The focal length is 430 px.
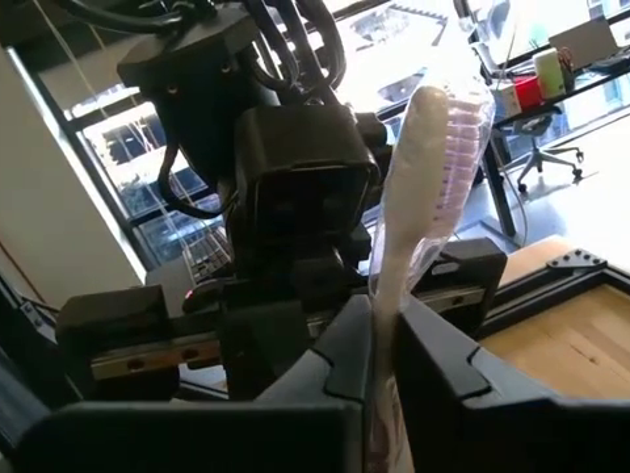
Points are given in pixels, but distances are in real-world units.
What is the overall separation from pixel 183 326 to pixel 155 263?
12.225 ft

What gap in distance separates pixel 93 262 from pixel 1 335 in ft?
10.375

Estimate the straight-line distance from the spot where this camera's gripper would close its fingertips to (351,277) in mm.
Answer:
75

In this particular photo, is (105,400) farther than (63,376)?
No

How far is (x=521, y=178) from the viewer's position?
3.260 meters

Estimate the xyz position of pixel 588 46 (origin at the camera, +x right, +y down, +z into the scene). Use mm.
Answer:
(1568, -1088, 2312)

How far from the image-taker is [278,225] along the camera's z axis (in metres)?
0.174

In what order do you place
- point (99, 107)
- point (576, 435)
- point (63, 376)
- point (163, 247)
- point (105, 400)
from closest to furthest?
point (576, 435), point (105, 400), point (63, 376), point (99, 107), point (163, 247)

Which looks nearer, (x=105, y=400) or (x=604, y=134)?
(x=105, y=400)

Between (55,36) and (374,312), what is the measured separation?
3744 mm

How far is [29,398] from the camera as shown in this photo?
261.7 centimetres

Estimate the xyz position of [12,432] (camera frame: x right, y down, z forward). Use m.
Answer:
(-1.629, 1.061, 2.406)

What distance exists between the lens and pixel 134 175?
137.04 inches

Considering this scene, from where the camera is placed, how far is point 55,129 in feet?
10.426

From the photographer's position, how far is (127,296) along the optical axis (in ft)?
0.547

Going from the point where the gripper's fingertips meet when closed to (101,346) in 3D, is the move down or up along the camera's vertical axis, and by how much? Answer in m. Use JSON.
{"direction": "down", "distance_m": 0.023}

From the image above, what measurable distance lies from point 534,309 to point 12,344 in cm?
67.3

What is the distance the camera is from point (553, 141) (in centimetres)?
350.9

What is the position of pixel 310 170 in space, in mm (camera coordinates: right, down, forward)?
(-1, -24, 155)

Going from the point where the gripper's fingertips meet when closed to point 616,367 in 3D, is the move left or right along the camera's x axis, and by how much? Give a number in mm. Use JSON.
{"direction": "right", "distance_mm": 317}

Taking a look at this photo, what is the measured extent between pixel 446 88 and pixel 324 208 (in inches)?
3.62

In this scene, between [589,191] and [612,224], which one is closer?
[612,224]

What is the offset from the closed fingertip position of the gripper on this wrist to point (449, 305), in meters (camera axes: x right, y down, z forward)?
(0.045, 0.014, 0.089)

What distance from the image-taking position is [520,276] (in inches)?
26.15

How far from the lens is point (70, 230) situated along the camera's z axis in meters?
3.298

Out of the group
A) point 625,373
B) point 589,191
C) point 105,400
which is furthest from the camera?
point 589,191
